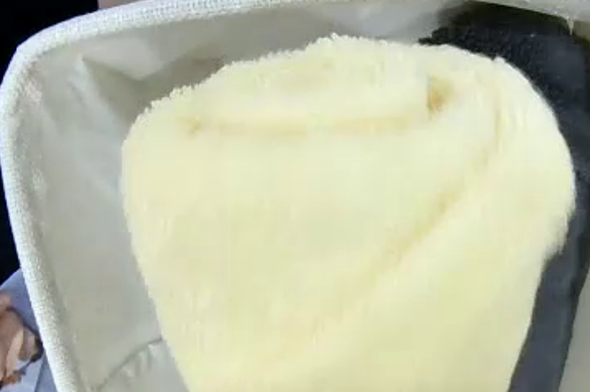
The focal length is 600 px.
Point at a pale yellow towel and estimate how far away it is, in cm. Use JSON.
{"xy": [350, 205], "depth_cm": 8.4}
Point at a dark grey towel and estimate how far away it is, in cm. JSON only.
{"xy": [536, 43], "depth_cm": 17.4}
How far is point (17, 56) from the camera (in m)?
0.154
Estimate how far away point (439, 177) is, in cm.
8.4
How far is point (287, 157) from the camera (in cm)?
8.4
